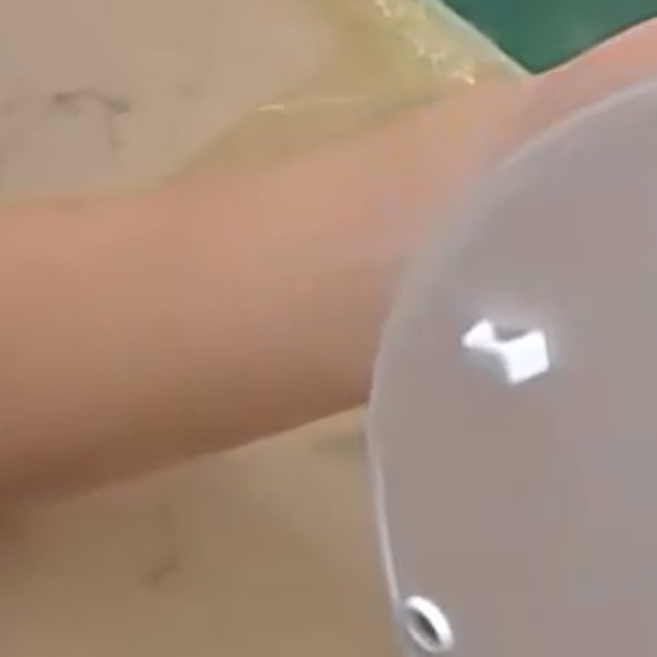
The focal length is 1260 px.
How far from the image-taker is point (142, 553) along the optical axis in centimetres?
46.5

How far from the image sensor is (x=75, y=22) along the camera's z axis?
556 mm

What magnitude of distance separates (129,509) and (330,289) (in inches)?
8.48

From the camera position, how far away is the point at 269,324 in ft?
0.972

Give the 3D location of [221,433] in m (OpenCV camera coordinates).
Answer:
(-0.027, 0.026, 0.320)

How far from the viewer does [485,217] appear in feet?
0.422

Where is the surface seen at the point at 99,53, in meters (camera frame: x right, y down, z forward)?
(-0.103, -0.123, 0.550)

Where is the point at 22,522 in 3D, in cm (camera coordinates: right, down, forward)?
(-11.1, 7.0, 45.7)

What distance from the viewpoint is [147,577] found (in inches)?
18.21

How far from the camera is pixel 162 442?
0.335 m

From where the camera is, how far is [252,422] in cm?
31.3

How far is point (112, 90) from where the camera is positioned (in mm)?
542

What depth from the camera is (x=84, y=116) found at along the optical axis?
1.789 feet
